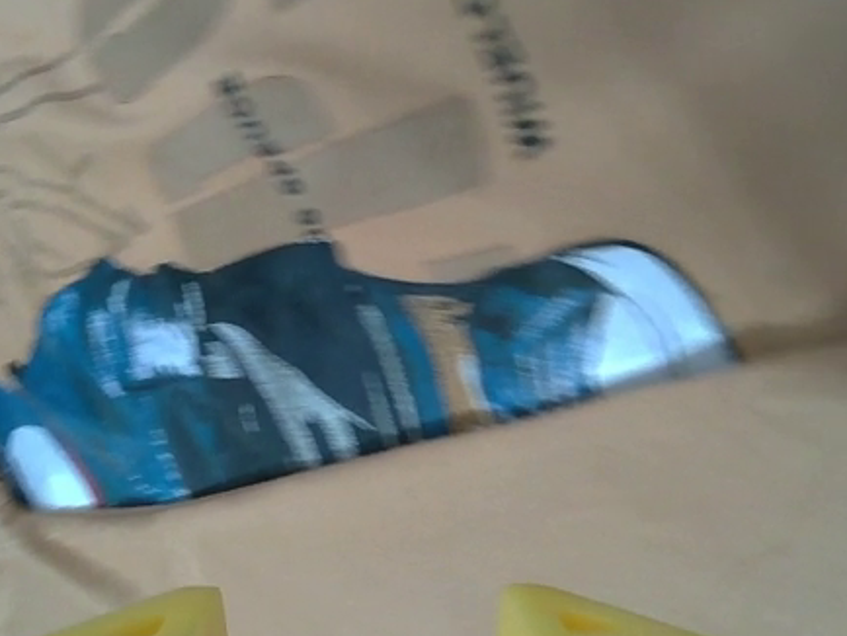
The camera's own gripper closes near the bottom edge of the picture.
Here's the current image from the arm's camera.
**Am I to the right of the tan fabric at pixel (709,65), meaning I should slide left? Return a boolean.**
false

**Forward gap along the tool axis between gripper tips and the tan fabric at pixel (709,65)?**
Close to 0.054 m.

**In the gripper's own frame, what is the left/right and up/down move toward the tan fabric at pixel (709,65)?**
Move the gripper 0.053 m right and 0.058 m up.

